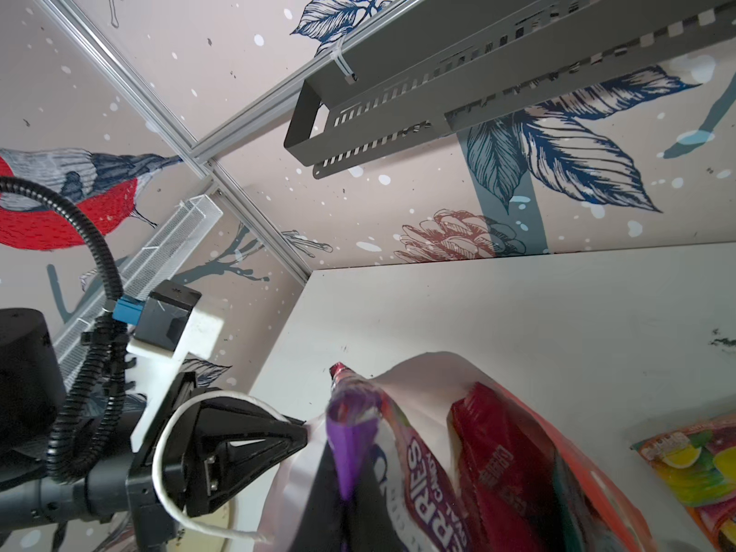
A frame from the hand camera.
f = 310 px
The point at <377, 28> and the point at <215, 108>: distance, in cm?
39.9 centimetres
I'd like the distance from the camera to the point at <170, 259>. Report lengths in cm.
59.2 centimetres
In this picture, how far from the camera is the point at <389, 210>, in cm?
65.3 centimetres
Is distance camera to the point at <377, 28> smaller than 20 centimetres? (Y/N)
N
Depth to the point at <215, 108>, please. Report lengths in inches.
23.4 inches
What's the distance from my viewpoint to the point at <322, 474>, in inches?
3.0 inches
